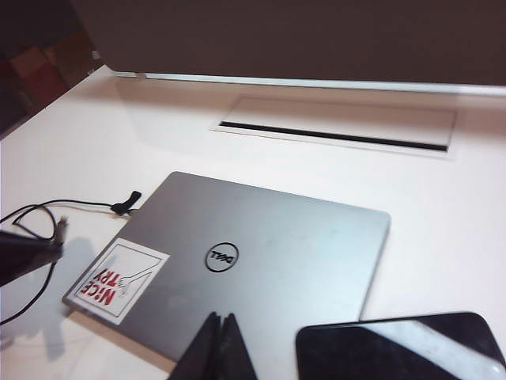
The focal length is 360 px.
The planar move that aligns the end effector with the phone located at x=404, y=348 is 13.0 cm right and 19.2 cm down.
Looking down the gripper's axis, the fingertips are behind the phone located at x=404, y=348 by 13.0 cm.
